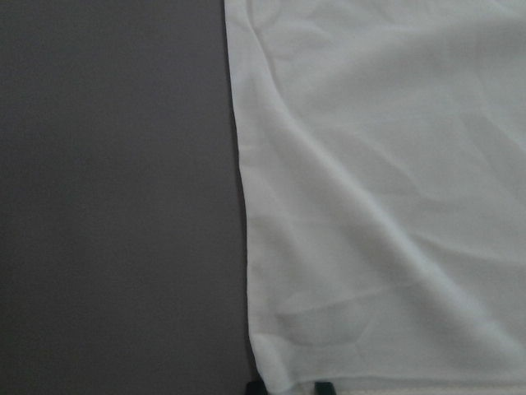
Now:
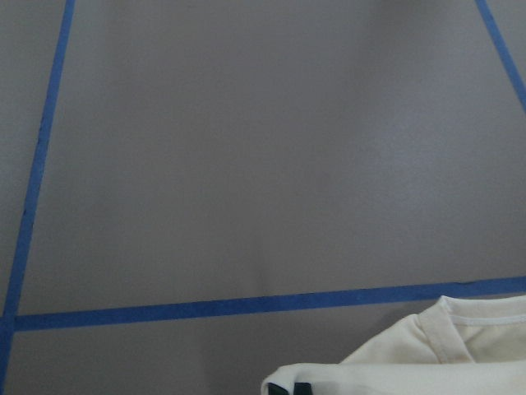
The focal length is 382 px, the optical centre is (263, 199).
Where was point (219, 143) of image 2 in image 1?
out of view
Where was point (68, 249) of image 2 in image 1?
out of view
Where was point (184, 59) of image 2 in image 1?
out of view
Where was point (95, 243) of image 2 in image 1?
out of view
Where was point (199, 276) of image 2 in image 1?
out of view
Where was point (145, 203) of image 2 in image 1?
out of view
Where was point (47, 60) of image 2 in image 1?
out of view
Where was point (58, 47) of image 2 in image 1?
out of view
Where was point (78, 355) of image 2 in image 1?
out of view
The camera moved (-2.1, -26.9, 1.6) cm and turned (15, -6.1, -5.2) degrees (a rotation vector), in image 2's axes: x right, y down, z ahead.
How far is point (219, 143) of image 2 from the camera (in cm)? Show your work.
In image 1: out of view, so can't triangulate
Depth by eye: about 30.5 cm
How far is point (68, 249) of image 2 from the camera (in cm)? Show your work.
In image 1: out of view, so can't triangulate
Depth by eye: about 27.3 cm
